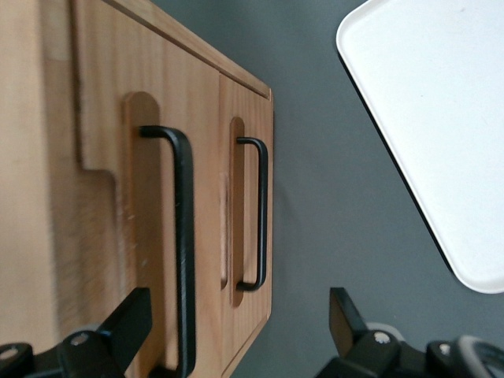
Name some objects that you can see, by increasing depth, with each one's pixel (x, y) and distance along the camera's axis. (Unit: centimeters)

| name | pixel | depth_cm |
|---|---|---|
| wooden cabinet | [87, 220] | 15.5 |
| white tray | [429, 74] | 36.3 |

